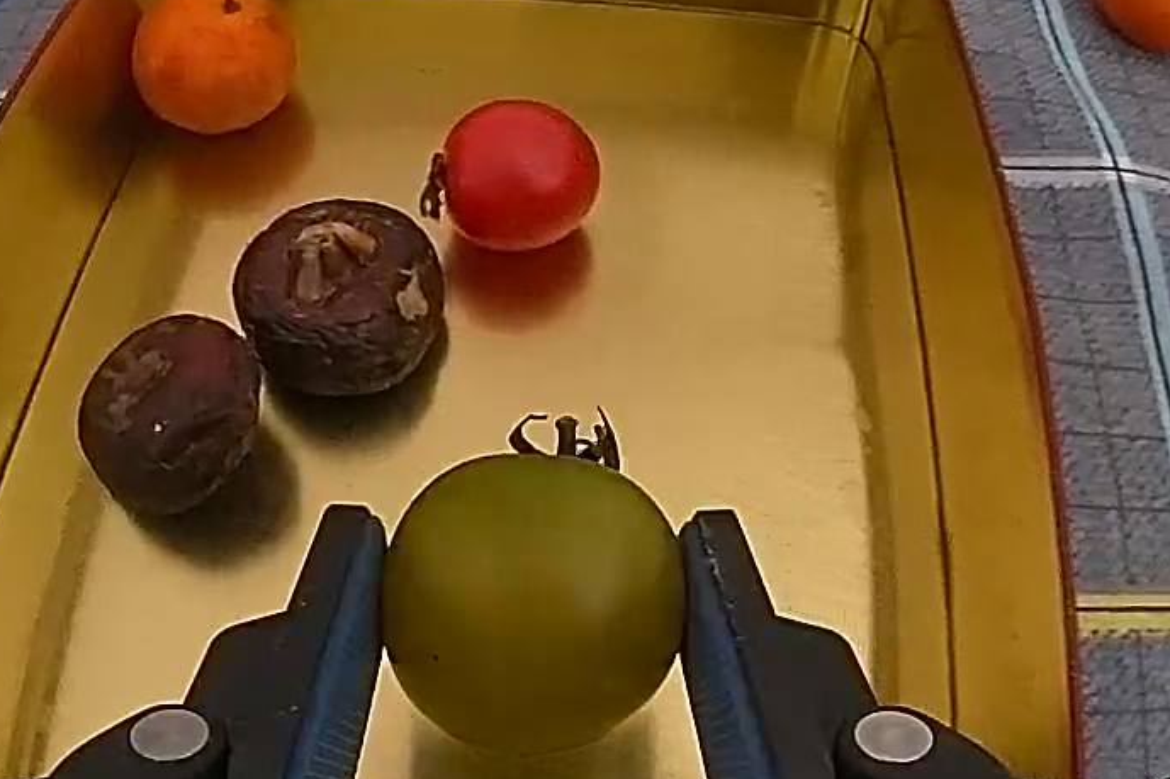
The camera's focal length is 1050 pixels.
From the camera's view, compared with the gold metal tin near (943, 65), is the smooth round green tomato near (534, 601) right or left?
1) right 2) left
2) left
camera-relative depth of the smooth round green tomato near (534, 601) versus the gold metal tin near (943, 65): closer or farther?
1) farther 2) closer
2) closer
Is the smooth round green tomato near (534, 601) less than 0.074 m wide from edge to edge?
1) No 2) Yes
2) Yes
